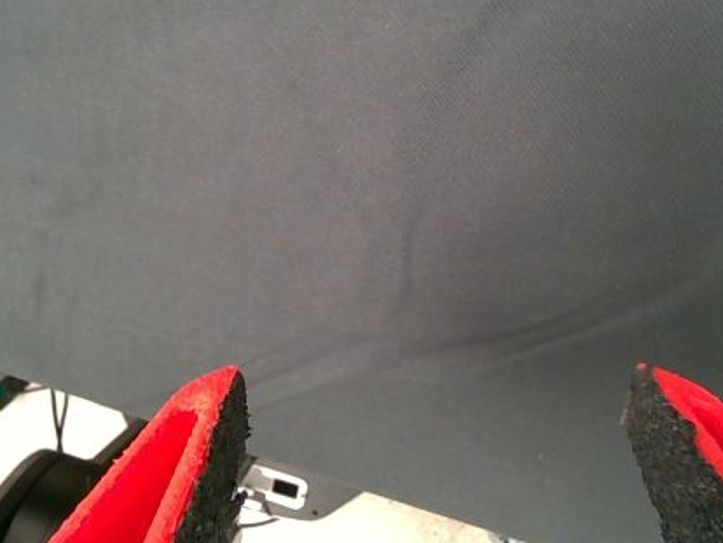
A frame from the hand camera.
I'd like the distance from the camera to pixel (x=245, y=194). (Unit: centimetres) 20.4 cm
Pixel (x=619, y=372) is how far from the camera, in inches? 8.0 in
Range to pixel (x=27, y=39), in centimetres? 19.7 cm
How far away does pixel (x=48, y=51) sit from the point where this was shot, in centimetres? 19.7 cm
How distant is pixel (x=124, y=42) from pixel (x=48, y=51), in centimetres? 2.5 cm
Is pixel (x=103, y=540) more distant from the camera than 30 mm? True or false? true
